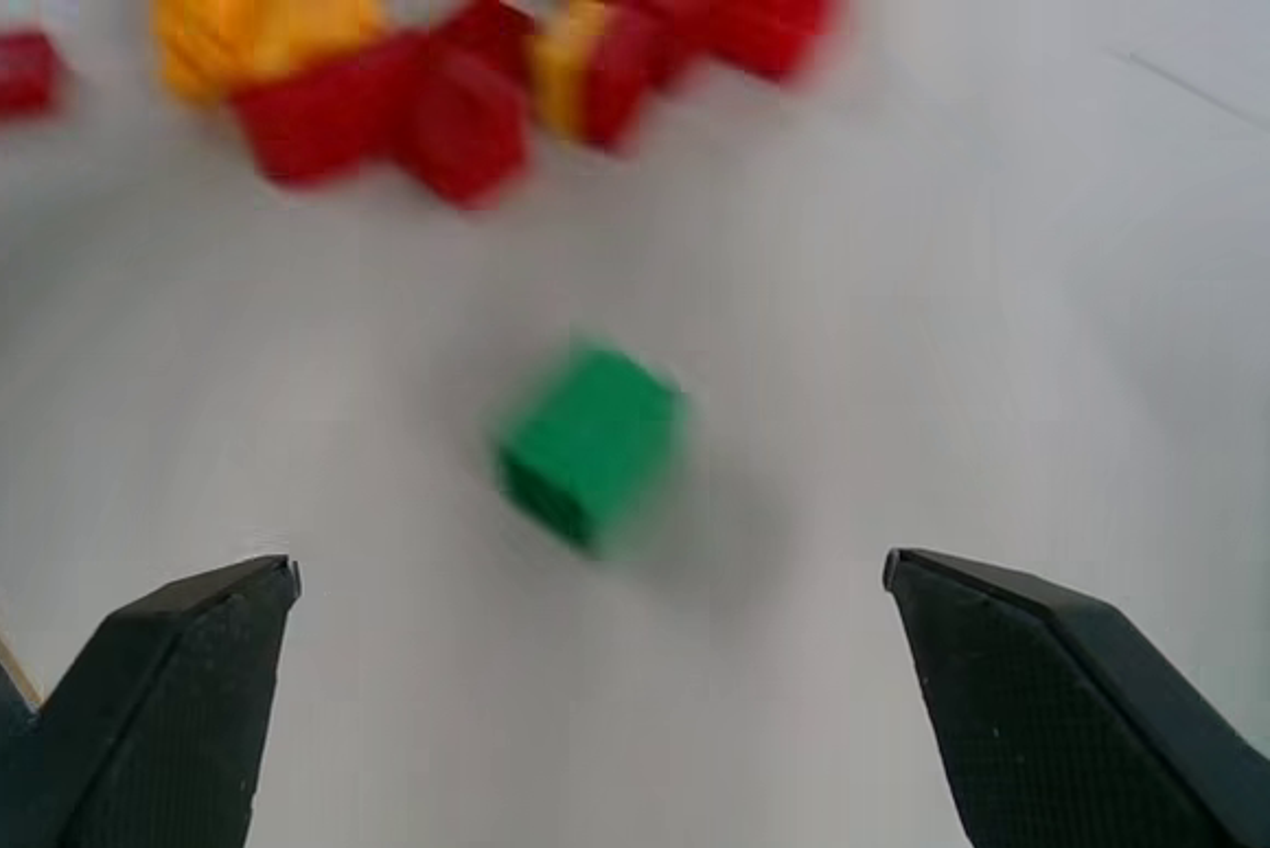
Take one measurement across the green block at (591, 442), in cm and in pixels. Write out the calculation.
Actual size ≈ 4.5 cm
Edge pixels: (535, 517), (647, 368)
Size in the image = √((647 − 535)² + (517 − 368)²) = 186 px
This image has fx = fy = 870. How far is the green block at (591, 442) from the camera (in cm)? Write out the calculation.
Depth = focal length × actual size / size in the image = 870 × 4.5 / 186 = 21.0 cm
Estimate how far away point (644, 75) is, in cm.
27.9
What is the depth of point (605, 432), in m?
0.198
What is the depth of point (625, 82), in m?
0.269
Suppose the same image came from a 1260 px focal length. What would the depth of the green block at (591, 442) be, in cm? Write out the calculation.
Depth = focal length × actual size / size in the image = 1260 × 4.5 / 186 = 30.5 cm
